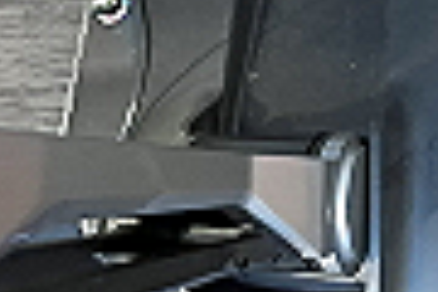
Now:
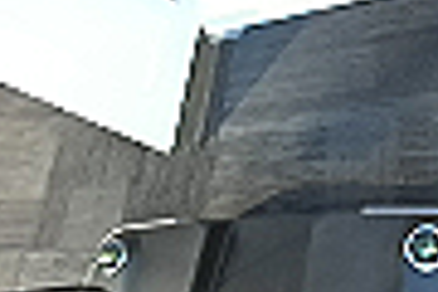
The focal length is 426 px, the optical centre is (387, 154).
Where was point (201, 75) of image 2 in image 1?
out of view
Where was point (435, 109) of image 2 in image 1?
out of view
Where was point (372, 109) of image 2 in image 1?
out of view
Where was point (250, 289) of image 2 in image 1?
[307, 32]
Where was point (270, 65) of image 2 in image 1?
out of view
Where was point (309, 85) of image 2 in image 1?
out of view
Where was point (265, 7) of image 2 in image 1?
out of view
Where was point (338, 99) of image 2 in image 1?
out of view
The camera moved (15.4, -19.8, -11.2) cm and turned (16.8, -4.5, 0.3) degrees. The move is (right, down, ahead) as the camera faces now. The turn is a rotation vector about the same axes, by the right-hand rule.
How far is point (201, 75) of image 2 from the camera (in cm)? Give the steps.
Match in image 1: out of view, so can't triangulate
Depth ≈ 119.6 cm
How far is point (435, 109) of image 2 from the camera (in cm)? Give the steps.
Match in image 1: out of view, so can't triangulate
Depth ≈ 92.6 cm
